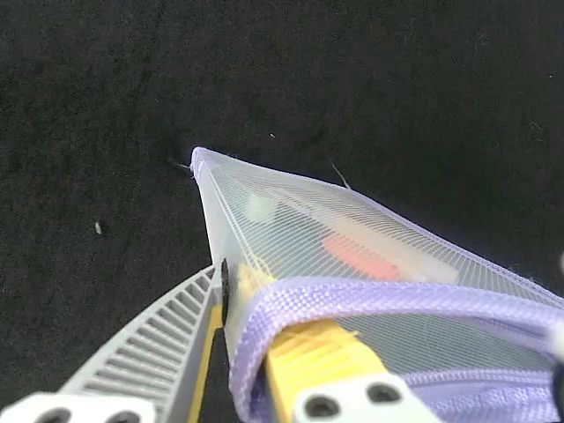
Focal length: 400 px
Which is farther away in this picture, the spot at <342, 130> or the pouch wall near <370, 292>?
The spot at <342, 130>
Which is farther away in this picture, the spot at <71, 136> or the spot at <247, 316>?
The spot at <71, 136>
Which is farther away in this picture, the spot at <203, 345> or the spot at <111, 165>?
The spot at <111, 165>
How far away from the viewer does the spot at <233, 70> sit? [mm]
299 millimetres
